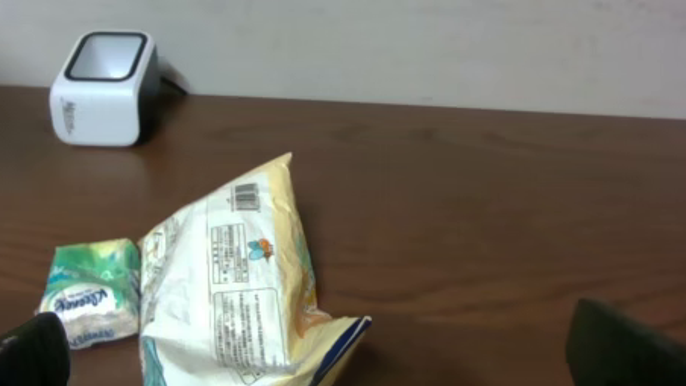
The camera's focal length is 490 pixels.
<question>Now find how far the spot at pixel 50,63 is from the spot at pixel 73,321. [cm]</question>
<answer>45.1 cm</answer>
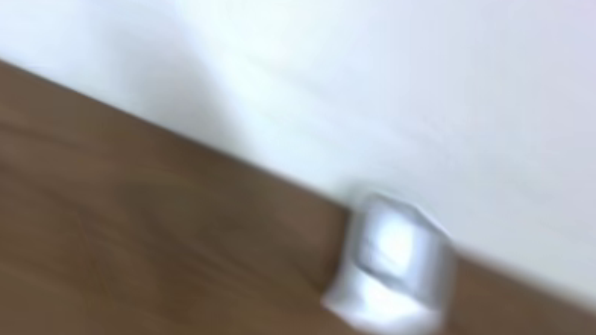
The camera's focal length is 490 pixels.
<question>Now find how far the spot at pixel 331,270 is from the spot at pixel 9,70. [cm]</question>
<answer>41.5 cm</answer>
